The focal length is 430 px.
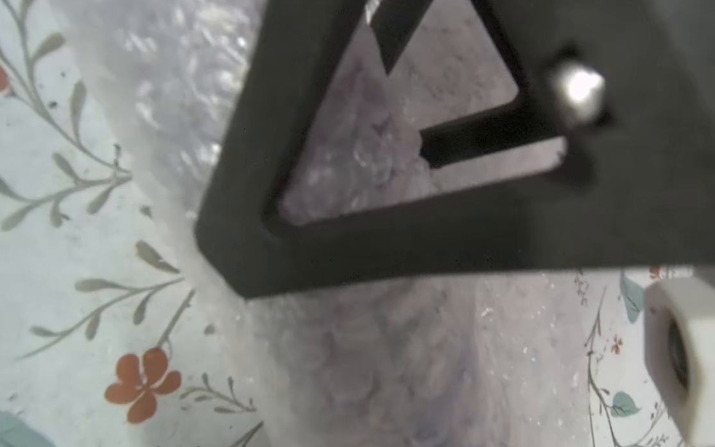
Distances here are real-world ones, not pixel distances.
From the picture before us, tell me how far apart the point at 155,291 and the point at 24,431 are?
0.142 feet

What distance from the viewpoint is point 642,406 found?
0.238 m

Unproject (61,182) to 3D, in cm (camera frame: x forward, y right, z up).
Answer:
(11.6, -7.1, 0.9)

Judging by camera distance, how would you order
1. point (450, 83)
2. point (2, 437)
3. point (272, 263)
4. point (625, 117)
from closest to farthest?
point (625, 117) < point (272, 263) < point (2, 437) < point (450, 83)

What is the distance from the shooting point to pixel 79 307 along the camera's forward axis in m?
0.118

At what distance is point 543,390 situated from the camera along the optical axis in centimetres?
19.7

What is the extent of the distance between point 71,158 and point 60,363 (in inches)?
1.91

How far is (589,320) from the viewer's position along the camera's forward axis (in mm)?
209

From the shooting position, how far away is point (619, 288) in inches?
8.57

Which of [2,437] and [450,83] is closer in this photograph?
[2,437]

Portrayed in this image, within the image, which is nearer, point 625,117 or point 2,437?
point 625,117

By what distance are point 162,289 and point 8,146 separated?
1.78 inches

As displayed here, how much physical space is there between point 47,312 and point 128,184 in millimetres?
35

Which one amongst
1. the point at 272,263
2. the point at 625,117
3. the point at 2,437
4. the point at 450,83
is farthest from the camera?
the point at 450,83

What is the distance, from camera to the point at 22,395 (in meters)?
0.115

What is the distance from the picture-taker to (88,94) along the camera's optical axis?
4.61 inches

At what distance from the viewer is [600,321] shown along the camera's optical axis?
0.696ft

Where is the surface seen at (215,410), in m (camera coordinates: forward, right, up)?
(0.134, -0.042, -0.054)

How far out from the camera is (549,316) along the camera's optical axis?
194mm

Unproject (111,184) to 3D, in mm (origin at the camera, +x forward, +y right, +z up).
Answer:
(120, -62, 9)

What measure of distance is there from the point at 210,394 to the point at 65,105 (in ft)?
0.265
